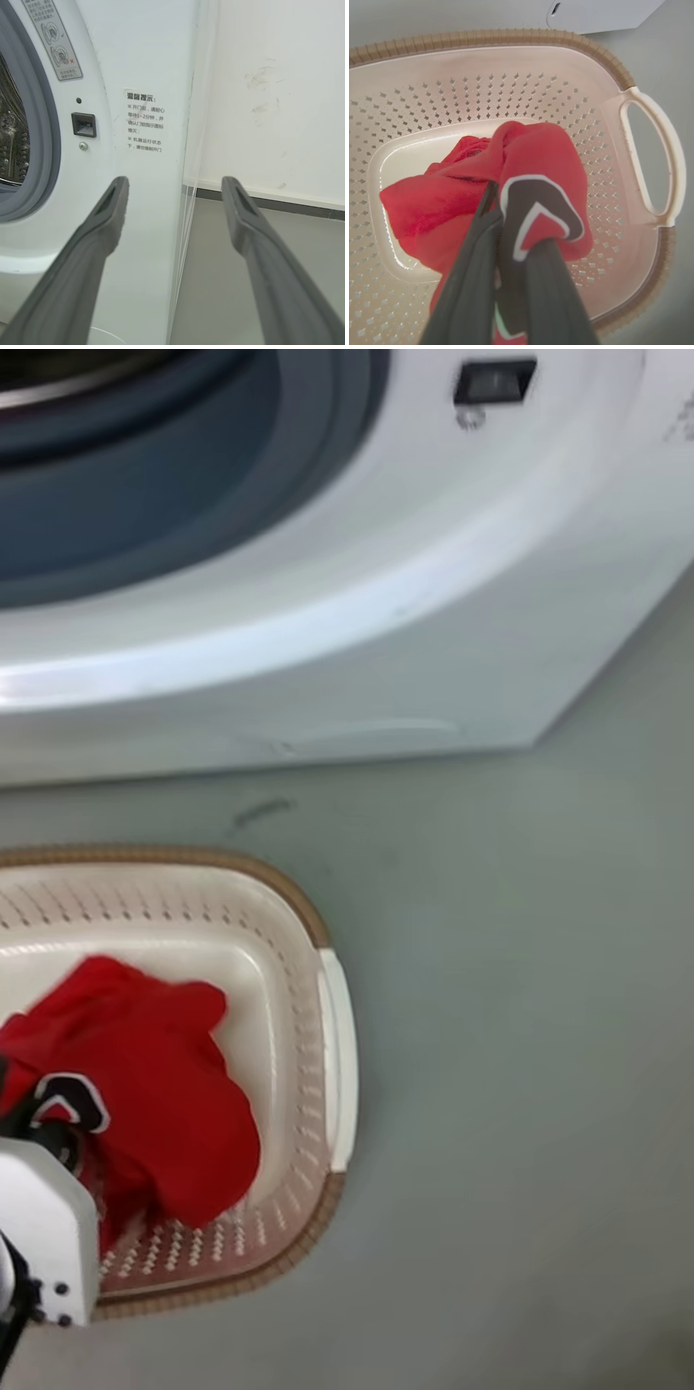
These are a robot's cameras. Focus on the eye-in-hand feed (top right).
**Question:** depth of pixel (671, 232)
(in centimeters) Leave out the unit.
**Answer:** 20.3

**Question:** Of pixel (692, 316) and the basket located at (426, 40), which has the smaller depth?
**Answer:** basket located at (426, 40)

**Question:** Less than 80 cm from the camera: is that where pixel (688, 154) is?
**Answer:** Yes

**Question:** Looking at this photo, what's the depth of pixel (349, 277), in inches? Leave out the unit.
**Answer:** 8.1

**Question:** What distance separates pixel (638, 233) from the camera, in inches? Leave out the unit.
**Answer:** 9.2

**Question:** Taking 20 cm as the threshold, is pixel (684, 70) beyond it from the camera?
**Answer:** Yes

